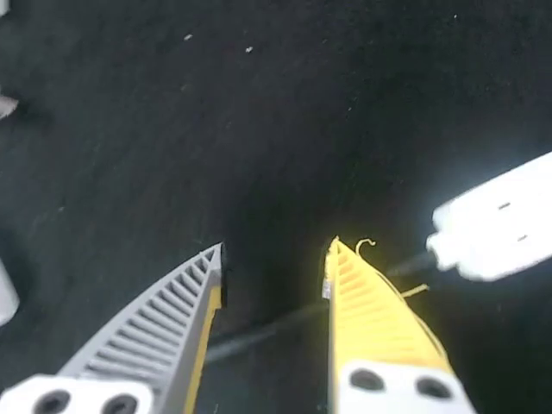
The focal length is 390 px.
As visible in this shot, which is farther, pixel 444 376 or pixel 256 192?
pixel 256 192

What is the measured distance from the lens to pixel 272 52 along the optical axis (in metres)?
0.16

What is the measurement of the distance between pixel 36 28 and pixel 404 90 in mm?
149

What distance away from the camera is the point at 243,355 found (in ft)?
0.47

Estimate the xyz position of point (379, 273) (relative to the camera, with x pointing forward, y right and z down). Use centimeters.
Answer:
(14.9, 4.3, 2.8)

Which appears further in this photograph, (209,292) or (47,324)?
(47,324)

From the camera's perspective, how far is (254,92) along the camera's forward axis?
6.16 inches

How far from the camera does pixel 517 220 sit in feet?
0.45

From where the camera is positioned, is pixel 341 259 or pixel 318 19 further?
pixel 318 19

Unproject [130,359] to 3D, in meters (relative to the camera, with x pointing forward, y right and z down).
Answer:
(0.079, -0.027, 0.032)

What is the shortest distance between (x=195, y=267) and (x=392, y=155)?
3.59 inches

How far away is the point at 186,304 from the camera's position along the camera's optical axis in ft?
0.32

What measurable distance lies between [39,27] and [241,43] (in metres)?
0.08

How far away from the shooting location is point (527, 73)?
0.16 m

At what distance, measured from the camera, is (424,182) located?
154 millimetres

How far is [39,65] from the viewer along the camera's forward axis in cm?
15.5

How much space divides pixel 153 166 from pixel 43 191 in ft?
0.14

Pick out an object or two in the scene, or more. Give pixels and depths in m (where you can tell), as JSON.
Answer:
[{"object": "outlet block", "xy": [499, 228], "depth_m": 0.138}, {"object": "black table cover", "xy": [259, 112], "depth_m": 0.155}, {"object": "thin black cable", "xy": [259, 331]}]
